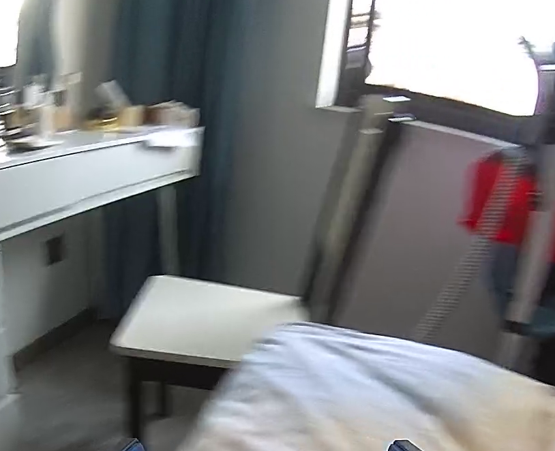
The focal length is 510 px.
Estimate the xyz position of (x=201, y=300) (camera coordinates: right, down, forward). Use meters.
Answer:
(-0.178, 0.174, 1.177)

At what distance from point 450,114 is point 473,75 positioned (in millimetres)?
164

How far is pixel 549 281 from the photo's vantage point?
130.5 cm

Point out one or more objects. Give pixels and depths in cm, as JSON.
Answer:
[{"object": "white chair", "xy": [202, 322], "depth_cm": 107.8}, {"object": "stand", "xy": [536, 213], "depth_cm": 94.2}]

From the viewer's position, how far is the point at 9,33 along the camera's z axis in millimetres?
1245

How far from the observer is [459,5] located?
1.483 m

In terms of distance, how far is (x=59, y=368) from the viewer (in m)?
1.518

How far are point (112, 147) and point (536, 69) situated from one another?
3.133 ft

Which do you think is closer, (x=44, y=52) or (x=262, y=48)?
(x=44, y=52)

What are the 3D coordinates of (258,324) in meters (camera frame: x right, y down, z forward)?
(-0.042, 0.215, 1.094)

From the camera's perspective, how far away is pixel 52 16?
133.3 centimetres

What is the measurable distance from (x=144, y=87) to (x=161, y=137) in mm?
379

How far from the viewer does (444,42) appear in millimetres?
1541

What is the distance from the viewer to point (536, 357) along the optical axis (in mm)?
1160

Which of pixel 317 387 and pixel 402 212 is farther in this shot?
pixel 402 212

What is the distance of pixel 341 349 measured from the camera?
549 millimetres

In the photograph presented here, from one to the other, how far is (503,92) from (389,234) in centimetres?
60.1

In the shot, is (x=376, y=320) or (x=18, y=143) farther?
(x=376, y=320)
